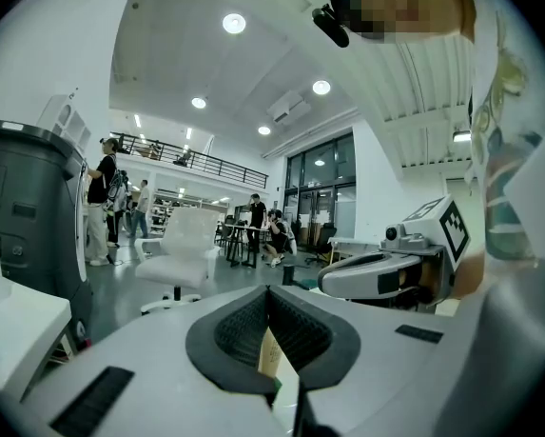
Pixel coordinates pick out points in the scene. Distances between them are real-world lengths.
Q: Based on this photo, what's the distance between the spot at pixel x=355, y=129 and the spot at pixel x=393, y=291? Round it.
A: 18 feet or so.
Q: So how far away from us is the spot at pixel x=287, y=165 in this picture? Round it.
A: 23 feet, roughly.
Q: Identify the one closer to the camera: the spot at pixel x=355, y=129 or the spot at pixel x=384, y=156.
A: Closer: the spot at pixel x=384, y=156
Q: Distance of the spot at pixel x=296, y=133 from the lens? Round it.
A: The camera is 19 feet from the spot at pixel x=296, y=133.
Q: Depth-wise, the spot at pixel x=329, y=214 or the spot at pixel x=393, y=291: which comes first?
A: The spot at pixel x=393, y=291 sits closer.
Q: Depth of the spot at pixel x=196, y=298 from the viewer? Round it.
A: Looks like 4 feet.
Q: Distance from the spot at pixel x=196, y=298 to the spot at pixel x=287, y=165? Round it.
A: That's roughly 23 feet.
